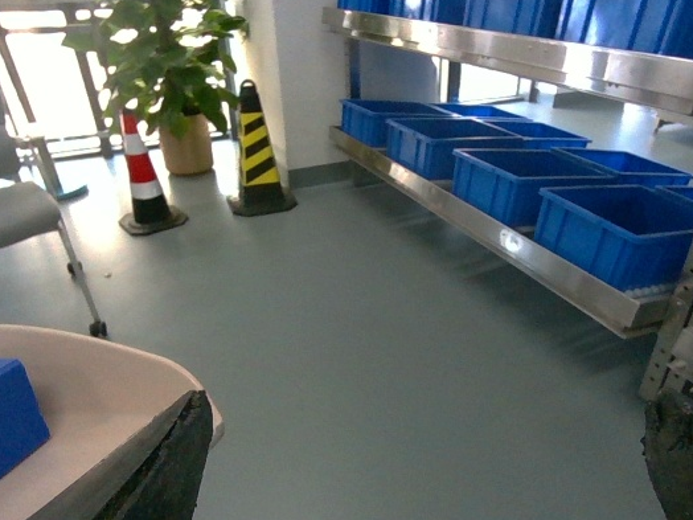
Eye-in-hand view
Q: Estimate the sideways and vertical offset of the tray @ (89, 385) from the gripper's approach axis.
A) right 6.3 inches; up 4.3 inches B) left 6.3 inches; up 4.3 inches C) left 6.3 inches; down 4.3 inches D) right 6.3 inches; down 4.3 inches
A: C
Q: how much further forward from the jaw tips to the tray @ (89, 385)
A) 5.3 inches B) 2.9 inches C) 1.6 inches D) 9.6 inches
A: A
